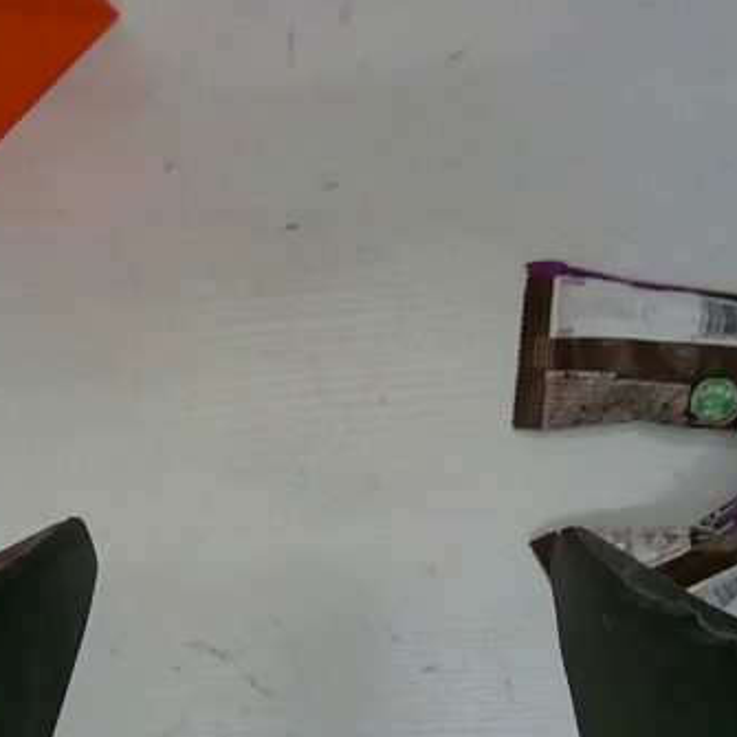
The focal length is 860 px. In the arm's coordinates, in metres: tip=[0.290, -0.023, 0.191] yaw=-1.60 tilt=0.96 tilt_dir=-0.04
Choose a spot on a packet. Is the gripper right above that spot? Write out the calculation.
Packet: pixel (617, 350)
Where the gripper would land: (334, 527)
Error right in the image ~ 0.101 m
Error up in the image ~ 0.064 m
Image right, in the arm's axes = (cos(yaw), sin(yaw)) = (cos(-1.60), sin(-1.60)) = (-0.029, -1.000)
Image up, in the arm's axes = (-sin(yaw), cos(yaw)) = (1.000, -0.029)
Move = error right * image right + error up * image up = 0.101 * (-0.029, -1.000) + 0.064 * (1.000, -0.029) = (0.061, -0.103) m
Goal = tip + move = (0.290, -0.023) + (0.061, -0.103) = (0.351, -0.126) m
Length of the move = sqrt(0.061**2 + (-0.103)**2) = 0.120 m
Lined up (within 0.02 m)? 0.120 >= 0.02, so no
